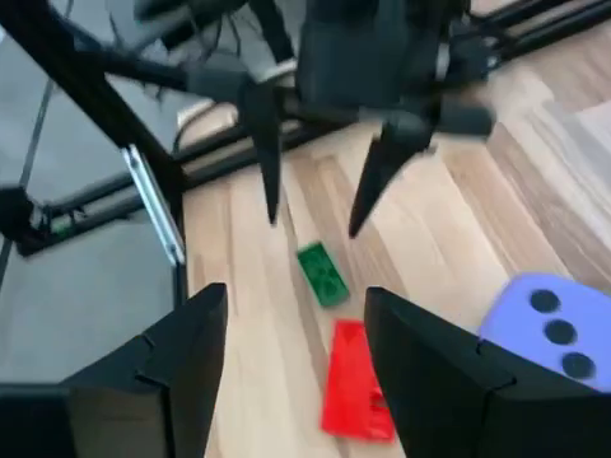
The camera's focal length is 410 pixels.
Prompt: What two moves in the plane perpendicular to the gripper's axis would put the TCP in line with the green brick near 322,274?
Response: right: 5.5cm and down: 13.1cm

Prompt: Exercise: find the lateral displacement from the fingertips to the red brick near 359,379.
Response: right: 7.4cm

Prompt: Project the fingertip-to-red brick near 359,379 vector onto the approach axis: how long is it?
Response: about 17.9cm

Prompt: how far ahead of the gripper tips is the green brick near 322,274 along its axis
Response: about 27.8cm

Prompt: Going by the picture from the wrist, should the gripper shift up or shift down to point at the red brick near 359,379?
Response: down

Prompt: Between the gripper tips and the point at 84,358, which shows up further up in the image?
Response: the gripper tips

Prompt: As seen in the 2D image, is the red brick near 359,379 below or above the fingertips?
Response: below

